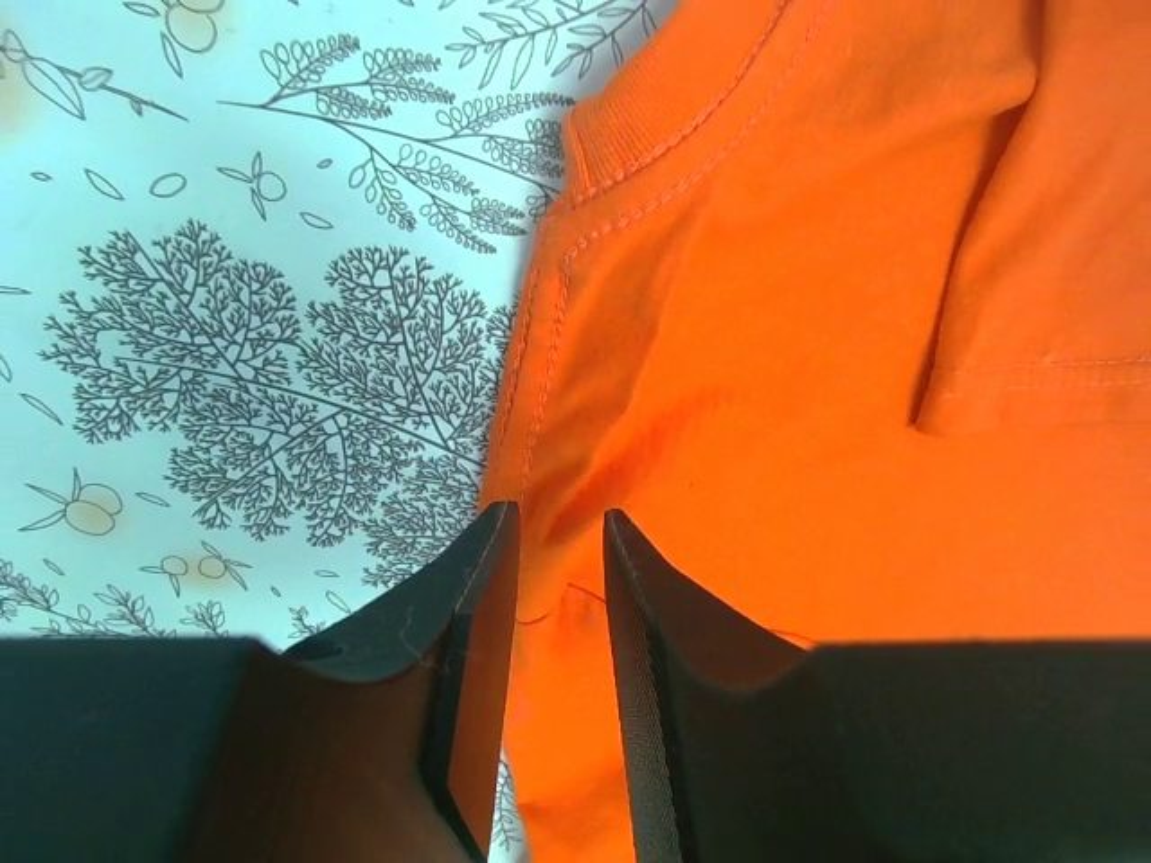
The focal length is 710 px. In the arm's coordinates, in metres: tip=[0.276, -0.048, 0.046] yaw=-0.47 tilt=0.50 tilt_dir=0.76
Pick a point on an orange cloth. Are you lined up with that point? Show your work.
Orange cloth: at (833, 333)
Going straight down, the gripper lands at: (539, 477)
Error right in the image ~ 0.073 m
Error up in the image ~ 0.031 m
Image right, in the arm's axes = (cos(yaw), sin(yaw)) = (cos(-0.47), sin(-0.47)) = (0.892, -0.453)
Image up, in the arm's axes = (-sin(yaw), cos(yaw)) = (0.453, 0.892)
Move = error right * image right + error up * image up = 0.073 * (0.892, -0.453) + 0.031 * (0.453, 0.892) = (0.079, -0.005) m
Goal = tip + move = (0.276, -0.048) + (0.079, -0.005) = (0.355, -0.053) m
Length of the move = sqrt(0.079**2 + (-0.005)**2) = 0.079 m
Lined up (within 0.02 m)? 0.079 >= 0.02, so no
